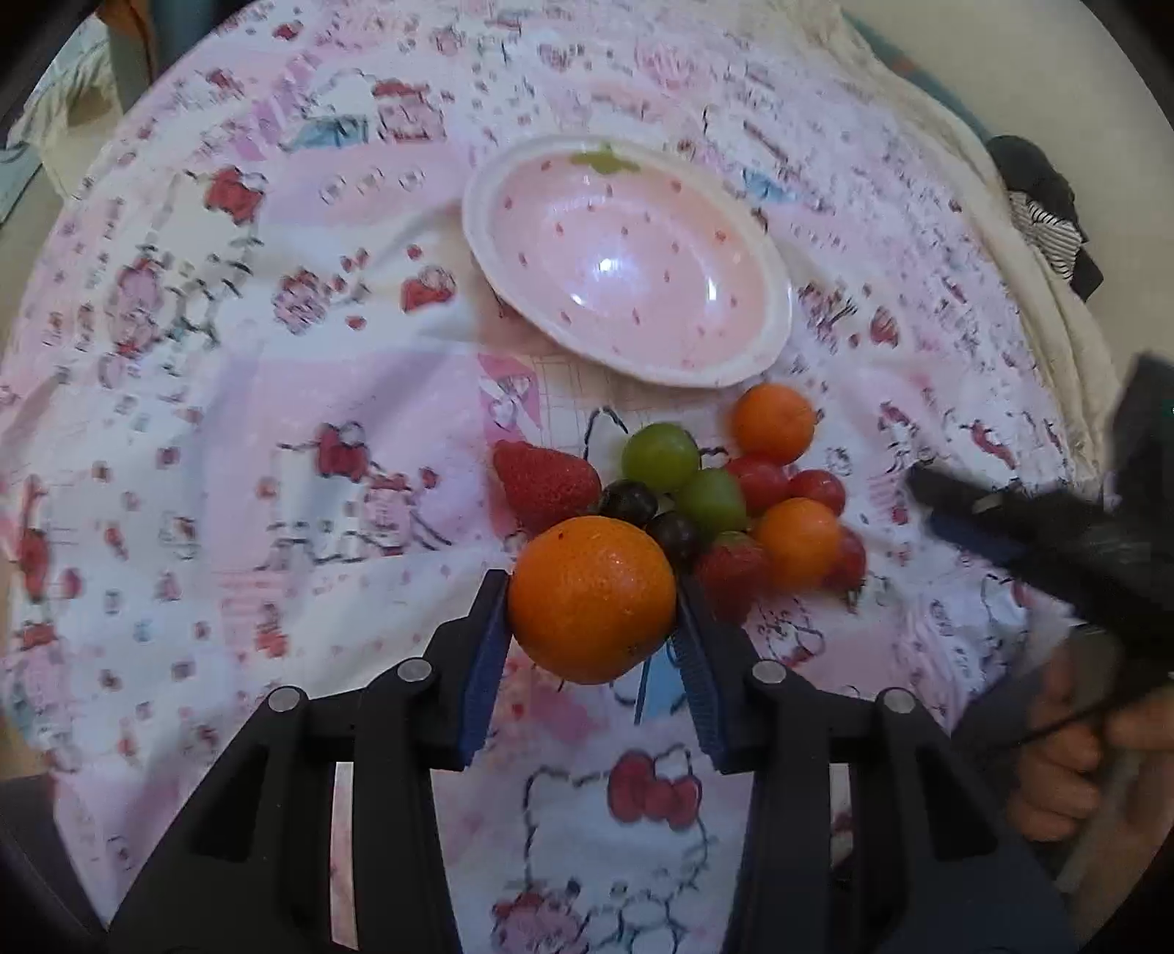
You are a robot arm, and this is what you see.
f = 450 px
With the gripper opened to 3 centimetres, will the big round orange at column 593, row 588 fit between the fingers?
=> No.
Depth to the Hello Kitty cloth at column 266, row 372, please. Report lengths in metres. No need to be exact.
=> 0.15 metres.
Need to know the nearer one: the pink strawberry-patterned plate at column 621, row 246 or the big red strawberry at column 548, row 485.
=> The big red strawberry.
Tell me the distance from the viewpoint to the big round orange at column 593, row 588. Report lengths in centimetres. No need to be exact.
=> 9 centimetres.
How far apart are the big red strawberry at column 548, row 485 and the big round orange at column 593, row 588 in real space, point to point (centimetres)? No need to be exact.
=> 8 centimetres.
